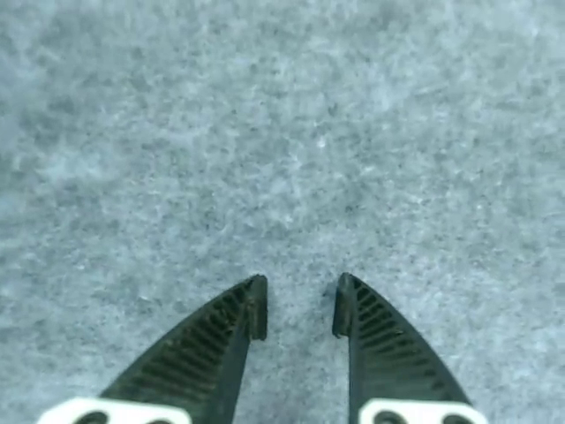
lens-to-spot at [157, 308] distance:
12 centimeters
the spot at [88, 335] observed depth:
12 centimeters
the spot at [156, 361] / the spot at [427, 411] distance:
5 centimeters
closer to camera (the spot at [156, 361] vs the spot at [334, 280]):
the spot at [156, 361]
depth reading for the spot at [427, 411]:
8 centimeters
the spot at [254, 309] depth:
10 centimeters
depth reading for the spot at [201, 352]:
9 centimeters
